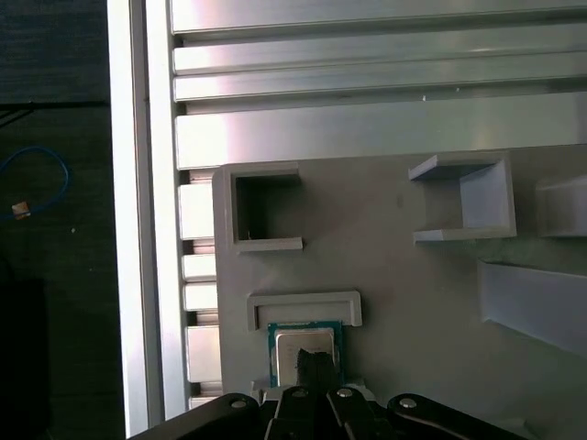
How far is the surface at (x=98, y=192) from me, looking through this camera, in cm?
Looks like 107.0 cm.
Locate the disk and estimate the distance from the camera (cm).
I'd need a view that shows the disk, and this one doesn't.
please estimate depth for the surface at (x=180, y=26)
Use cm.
Somewhere near 20.8 cm.
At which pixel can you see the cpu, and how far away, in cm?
(x=292, y=345), 17.9 cm
